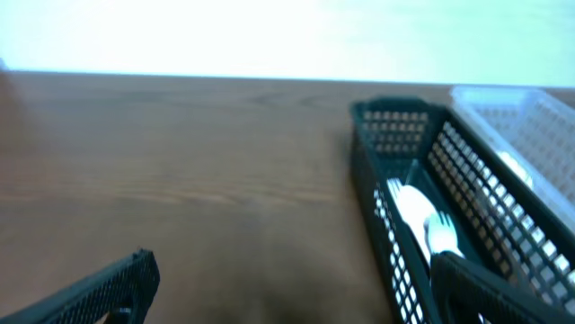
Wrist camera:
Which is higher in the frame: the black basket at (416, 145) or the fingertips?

In the frame, the black basket at (416, 145) appears higher than the fingertips.

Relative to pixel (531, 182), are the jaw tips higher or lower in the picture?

The jaw tips are lower in the picture.

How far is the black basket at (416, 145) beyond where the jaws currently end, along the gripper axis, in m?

Still 0.290 metres.

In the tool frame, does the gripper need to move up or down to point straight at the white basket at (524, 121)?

It's down.

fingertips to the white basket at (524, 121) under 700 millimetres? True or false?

true

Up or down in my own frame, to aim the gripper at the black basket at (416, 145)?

Go down.

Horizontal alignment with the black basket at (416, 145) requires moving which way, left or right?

It's right for the black basket at (416, 145).

